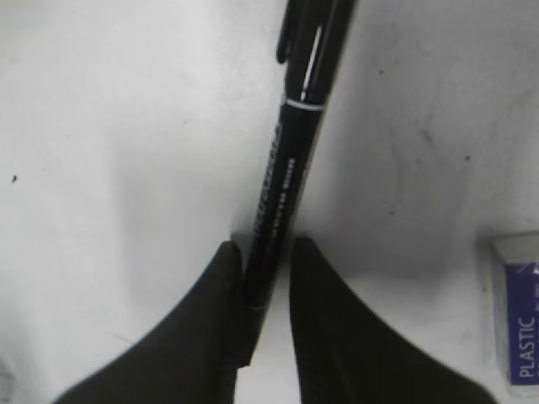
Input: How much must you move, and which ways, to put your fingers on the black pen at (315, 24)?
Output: Right by 0.4 inches, then up by 2.7 inches, then back by 0.3 inches.
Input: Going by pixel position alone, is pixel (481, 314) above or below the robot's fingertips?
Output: Below.
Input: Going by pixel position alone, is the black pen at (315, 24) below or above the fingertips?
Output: Above.
